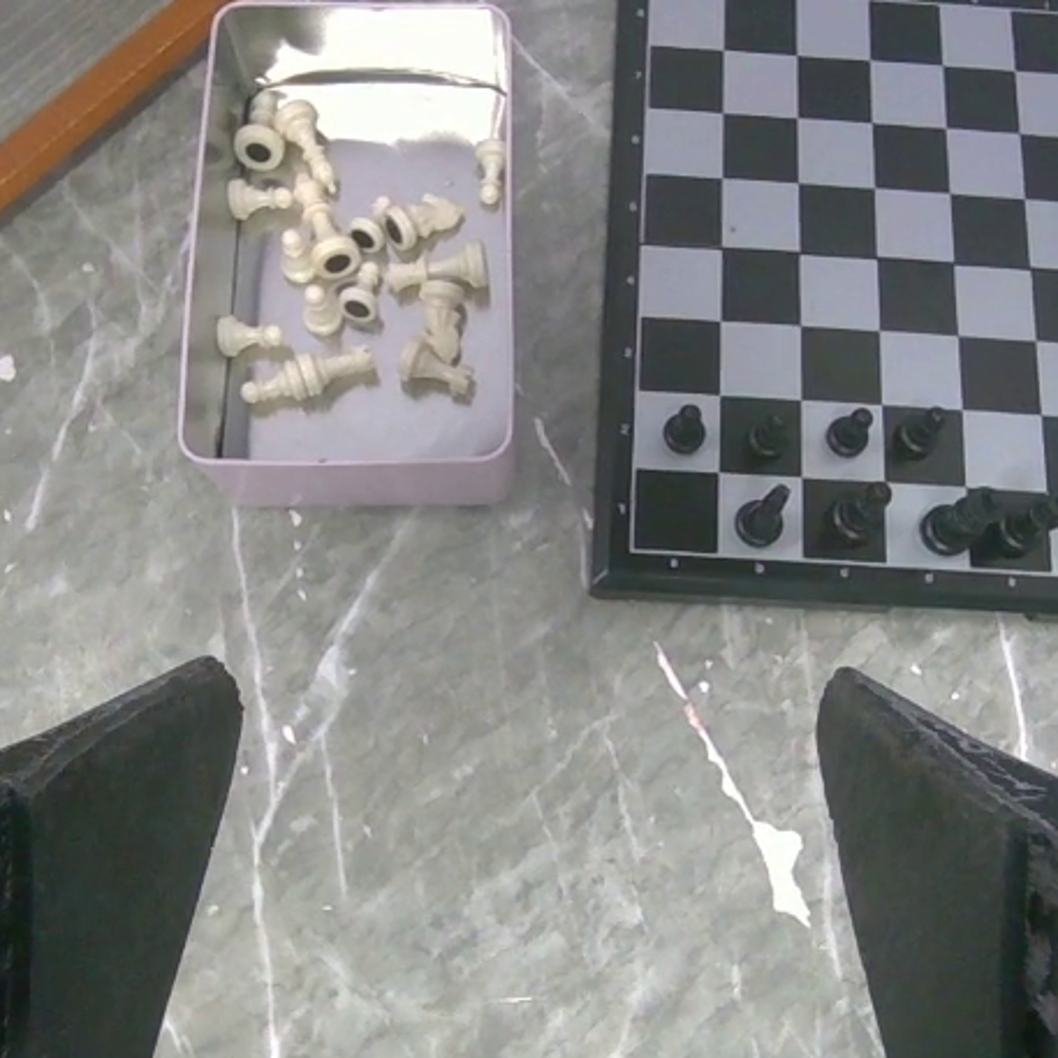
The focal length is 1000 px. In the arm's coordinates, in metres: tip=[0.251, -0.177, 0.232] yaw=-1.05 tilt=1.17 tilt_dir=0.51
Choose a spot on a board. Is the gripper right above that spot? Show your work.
Board: at (945, 207)
Going straight down, the gripper lands at: (521, 779)
Error right in the picture ≈ 0.167 m
Error up in the picture ≈ 0.231 m
Picture right, in the arm's axes = (cos(yaw), sin(yaw)) = (cos(-1.05), sin(-1.05)) = (0.498, -0.867)
Picture up, in the arm's axes = (-sin(yaw), cos(yaw)) = (0.867, 0.498)
Move = error right * picture right + error up * picture up = 0.167 * (0.498, -0.867) + 0.231 * (0.867, 0.498) = (0.283, -0.030) m
Goal = tip + move = (0.251, -0.177) + (0.283, -0.030) = (0.534, -0.207) m
Length of the move = sqrt(0.283^2 + (-0.030)^2) = 0.285 m
Lined up (within 0.02 m)? 0.285 >= 0.02, so no
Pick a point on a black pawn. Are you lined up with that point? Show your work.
Black pawn: at (760, 519)
Going straight down, the gripper lands at: (521, 779)
Error right in the picture ≈ 0.084 m
Error up in the picture ≈ 0.092 m
Picture right, in the arm's axes = (cos(yaw), sin(yaw)) = (cos(-1.05), sin(-1.05)) = (0.498, -0.867)
Picture up, in the arm's axes = (-sin(yaw), cos(yaw)) = (0.867, 0.498)
Move = error right * picture right + error up * picture up = 0.084 * (0.498, -0.867) + 0.092 * (0.867, 0.498) = (0.122, -0.027) m
Goal = tip + move = (0.251, -0.177) + (0.122, -0.027) = (0.373, -0.204) m
Length of the move = sqrt(0.122^2 + (-0.027)^2) = 0.125 m
Lined up (within 0.02 m)? 0.125 >= 0.02, so no
